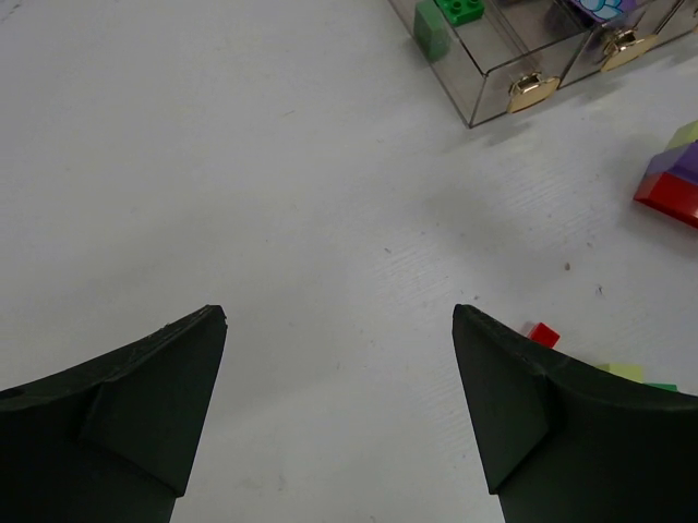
> Which side of the purple lego located at <680, 160> is the inner side, facing the green lego located at <432, 37>, in the image, right or left?
left
> Suppose the purple lego located at <680, 160> got nudged directly away from the green lego located at <432, 37>. Would it move to the left or right in the image?
right
